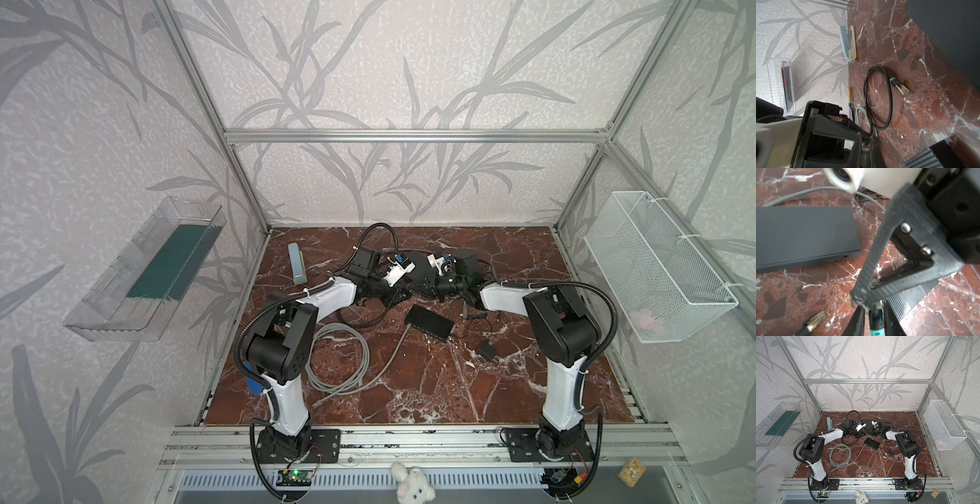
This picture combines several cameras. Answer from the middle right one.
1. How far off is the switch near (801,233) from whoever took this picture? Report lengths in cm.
16.8 centimetres.
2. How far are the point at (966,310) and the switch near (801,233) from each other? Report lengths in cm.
38.0 centimetres.
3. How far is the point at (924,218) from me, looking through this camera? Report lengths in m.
0.060 metres.
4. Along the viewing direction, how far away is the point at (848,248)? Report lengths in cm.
17.5 centimetres.
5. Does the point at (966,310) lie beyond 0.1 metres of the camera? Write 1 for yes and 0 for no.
1
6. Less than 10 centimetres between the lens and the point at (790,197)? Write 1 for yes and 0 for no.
0
